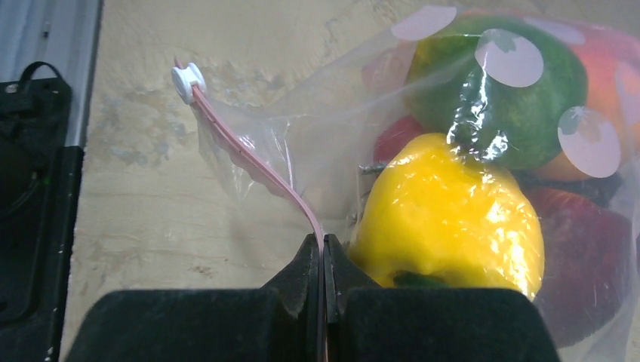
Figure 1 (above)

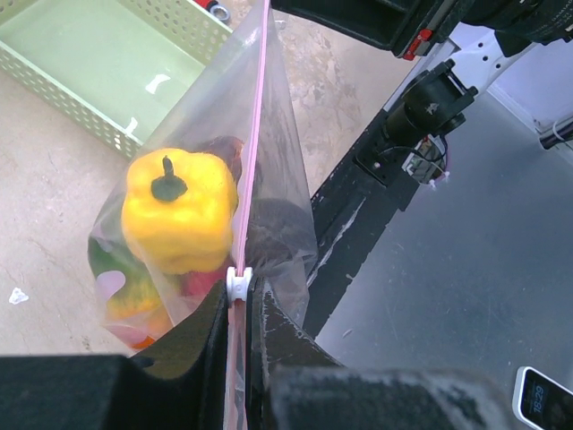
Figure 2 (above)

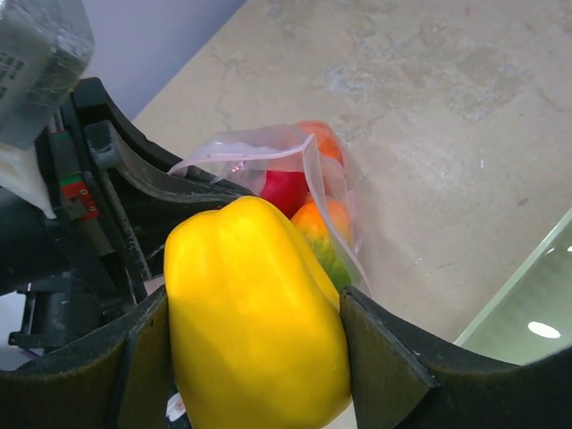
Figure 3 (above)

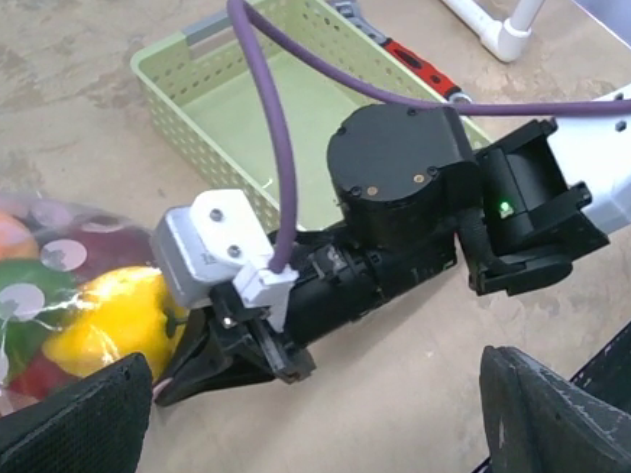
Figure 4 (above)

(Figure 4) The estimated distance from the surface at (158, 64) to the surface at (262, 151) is 0.127 m.
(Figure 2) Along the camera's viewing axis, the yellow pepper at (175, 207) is 0.208 m out.
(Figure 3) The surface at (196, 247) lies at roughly 0.129 m from the camera.
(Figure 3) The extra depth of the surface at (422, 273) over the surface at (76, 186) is 0.260 m.
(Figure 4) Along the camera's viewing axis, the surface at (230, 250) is 0.277 m out.
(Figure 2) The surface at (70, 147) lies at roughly 0.454 m from the camera.
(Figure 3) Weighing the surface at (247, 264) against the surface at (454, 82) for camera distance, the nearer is the surface at (247, 264).
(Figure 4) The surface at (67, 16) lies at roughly 0.703 m from the camera.
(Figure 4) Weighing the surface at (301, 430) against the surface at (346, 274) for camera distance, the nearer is the surface at (346, 274).
